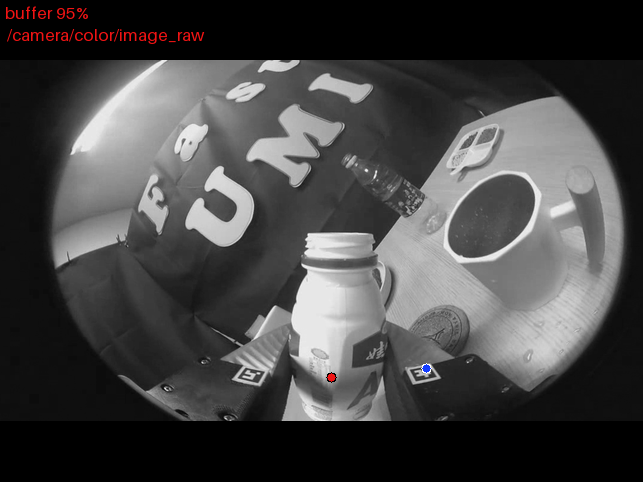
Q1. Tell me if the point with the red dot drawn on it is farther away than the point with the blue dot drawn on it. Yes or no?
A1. yes

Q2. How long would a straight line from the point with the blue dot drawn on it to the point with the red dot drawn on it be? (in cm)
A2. 5.1

